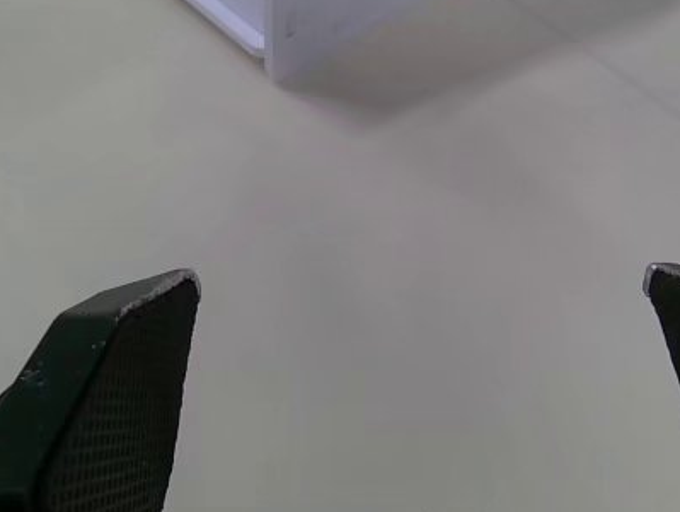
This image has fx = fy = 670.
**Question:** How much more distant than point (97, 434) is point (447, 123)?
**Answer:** About 188mm.

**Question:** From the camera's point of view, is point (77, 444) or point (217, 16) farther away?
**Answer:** Point (217, 16) is further.

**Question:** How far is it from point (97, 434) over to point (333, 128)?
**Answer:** Looks like 195mm.

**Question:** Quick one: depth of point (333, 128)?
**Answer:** The depth is 250mm.

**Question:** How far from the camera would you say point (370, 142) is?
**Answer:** Point (370, 142) sits about 247mm away.

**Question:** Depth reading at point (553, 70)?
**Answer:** I'd estimate 274mm.

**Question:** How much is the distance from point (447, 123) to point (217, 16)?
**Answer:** Somewhere around 100mm.

